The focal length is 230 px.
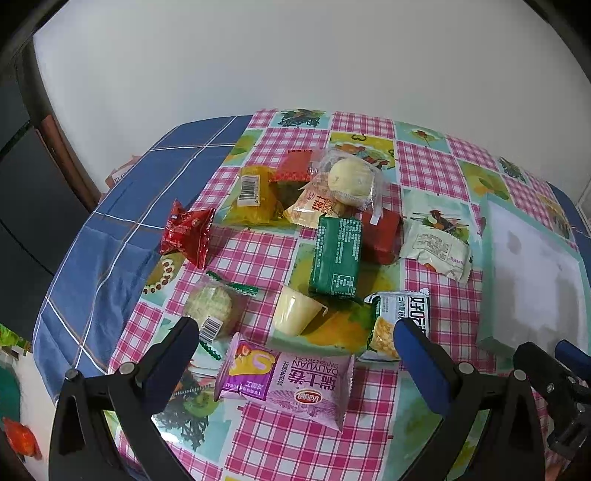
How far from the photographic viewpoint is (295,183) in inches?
10.51

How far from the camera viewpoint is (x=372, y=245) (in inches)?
8.52

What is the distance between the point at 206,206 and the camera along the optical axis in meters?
0.308

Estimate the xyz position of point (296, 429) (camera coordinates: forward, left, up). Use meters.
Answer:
(0.135, -0.001, -0.147)

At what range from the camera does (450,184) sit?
295mm

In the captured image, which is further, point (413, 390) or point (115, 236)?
point (115, 236)

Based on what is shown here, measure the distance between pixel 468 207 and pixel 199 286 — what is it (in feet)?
1.218

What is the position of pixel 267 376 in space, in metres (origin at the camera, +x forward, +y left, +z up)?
(0.140, 0.020, -0.095)

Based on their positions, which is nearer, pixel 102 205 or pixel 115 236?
pixel 115 236

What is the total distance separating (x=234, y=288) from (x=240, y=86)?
1.560 feet

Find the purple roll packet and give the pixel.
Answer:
(285, 382)

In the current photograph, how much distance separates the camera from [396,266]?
0.743ft

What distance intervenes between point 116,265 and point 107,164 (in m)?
0.843

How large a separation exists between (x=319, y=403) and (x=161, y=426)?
0.154m

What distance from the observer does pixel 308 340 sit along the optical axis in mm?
188

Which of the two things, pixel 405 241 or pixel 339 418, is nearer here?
pixel 339 418

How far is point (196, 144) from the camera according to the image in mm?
443

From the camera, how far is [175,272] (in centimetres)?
24.3
